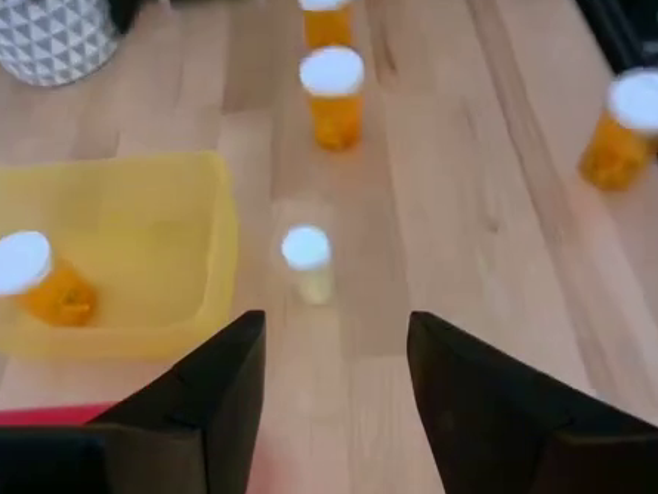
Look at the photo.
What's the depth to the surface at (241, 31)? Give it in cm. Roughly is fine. Somewhere near 49 cm.
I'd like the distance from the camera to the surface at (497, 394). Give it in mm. Maybe 69 mm.
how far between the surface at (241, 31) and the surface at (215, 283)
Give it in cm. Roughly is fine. It's about 32 cm.
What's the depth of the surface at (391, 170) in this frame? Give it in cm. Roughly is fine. I'd estimate 38 cm.
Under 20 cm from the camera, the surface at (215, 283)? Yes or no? No.
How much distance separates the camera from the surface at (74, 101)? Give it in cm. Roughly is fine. 46 cm.
